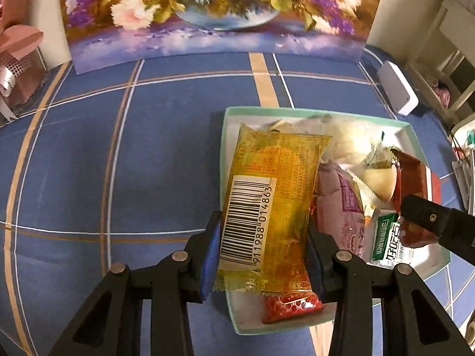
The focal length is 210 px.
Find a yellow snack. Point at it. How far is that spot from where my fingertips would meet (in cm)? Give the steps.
Where the fingertips would meet: at (258, 217), depth ≈ 13.1 cm
Yellow snack: at (274, 166), depth ≈ 11.2 cm
Ahead = object depth - fingertip depth = 11.2 - 13.1 = -1.9 cm
Right of the fingertips ≈ 0.8 cm
Down from the fingertips ≈ -3.3 cm
Total distance = √(ahead² + right² + down²) = √((-1.9)² + 0.8² + (-3.3)²) = 3.9 cm
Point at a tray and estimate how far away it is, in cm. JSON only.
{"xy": [245, 307], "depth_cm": 16.4}
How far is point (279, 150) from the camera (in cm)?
11.6
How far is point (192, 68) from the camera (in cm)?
30.4
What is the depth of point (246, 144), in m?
0.123
